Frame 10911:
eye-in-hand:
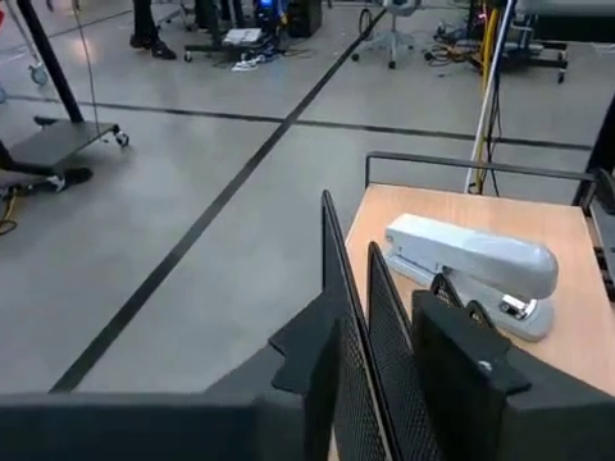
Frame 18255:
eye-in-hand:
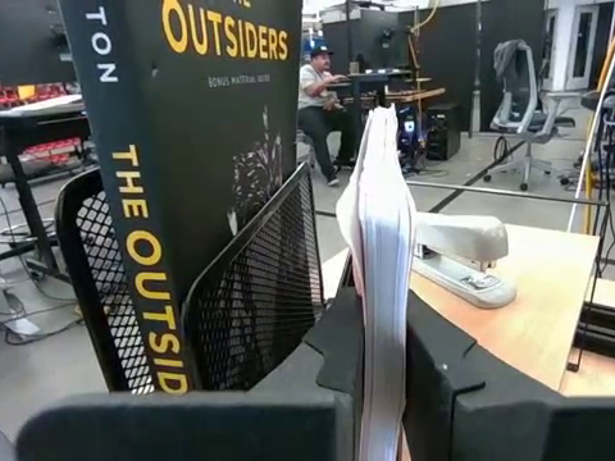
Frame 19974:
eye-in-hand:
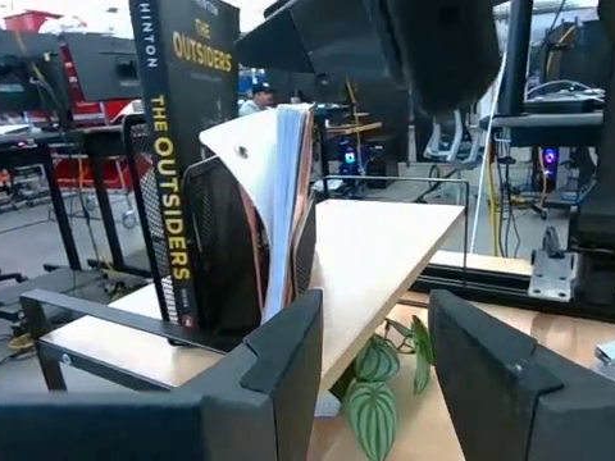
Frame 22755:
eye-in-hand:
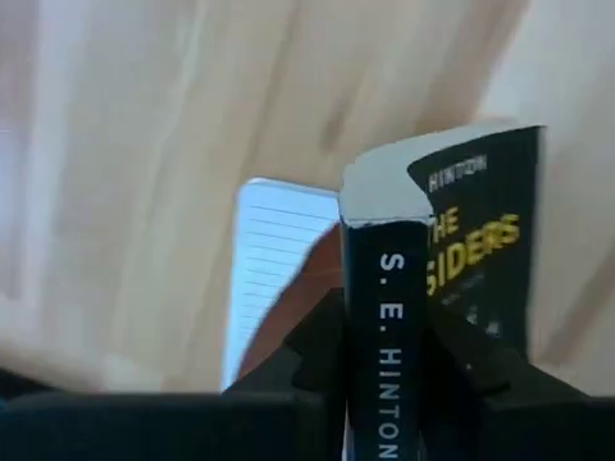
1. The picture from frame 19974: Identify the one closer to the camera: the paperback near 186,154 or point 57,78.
paperback near 186,154
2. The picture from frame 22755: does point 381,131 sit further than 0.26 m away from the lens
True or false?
false
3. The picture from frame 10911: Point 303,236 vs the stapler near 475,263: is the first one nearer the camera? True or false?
false
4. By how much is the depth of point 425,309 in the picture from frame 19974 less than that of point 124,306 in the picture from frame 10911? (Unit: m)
0.99
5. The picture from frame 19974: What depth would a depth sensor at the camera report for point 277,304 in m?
0.23
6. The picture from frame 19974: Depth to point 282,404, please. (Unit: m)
0.06
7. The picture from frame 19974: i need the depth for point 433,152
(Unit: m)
3.49
